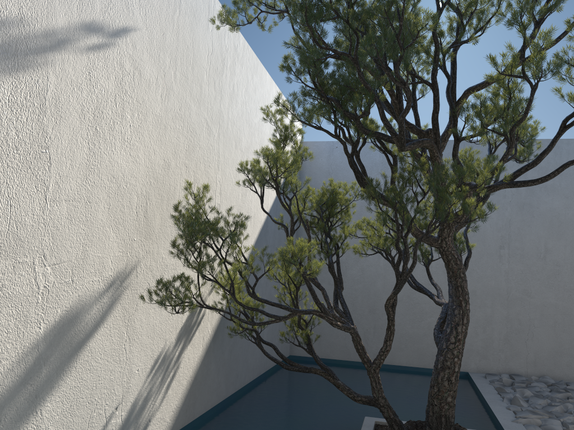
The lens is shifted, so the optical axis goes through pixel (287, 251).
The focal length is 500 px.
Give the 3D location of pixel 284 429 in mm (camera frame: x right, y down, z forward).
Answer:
(-18, 1270, 3528)

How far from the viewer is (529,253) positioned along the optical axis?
5.71m

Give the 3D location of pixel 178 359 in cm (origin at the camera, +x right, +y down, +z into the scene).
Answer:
(-70, 70, 319)

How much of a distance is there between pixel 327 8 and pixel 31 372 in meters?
1.90

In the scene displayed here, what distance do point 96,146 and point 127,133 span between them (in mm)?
277

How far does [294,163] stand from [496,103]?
1.05m

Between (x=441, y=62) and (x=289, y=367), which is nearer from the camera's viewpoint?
(x=441, y=62)

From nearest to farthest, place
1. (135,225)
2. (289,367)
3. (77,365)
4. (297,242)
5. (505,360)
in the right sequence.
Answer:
1. (77,365)
2. (135,225)
3. (297,242)
4. (289,367)
5. (505,360)

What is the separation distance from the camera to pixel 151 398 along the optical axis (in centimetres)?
287

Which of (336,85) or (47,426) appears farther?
(336,85)

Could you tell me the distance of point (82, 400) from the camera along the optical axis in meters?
2.25

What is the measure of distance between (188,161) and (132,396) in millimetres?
1482

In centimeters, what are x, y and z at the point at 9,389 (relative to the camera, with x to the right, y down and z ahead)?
(-102, 51, 183)

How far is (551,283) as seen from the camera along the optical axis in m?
5.64

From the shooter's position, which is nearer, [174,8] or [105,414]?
[105,414]

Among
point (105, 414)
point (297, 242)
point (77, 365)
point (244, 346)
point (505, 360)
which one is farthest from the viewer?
point (505, 360)

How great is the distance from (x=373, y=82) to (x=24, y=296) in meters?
1.89

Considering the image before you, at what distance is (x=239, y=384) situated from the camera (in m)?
4.41

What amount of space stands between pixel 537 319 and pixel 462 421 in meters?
2.32

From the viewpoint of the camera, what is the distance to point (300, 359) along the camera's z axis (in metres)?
6.28

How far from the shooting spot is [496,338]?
5.75 m

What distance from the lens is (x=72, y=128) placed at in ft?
6.90

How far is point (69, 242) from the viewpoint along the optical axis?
6.94 ft
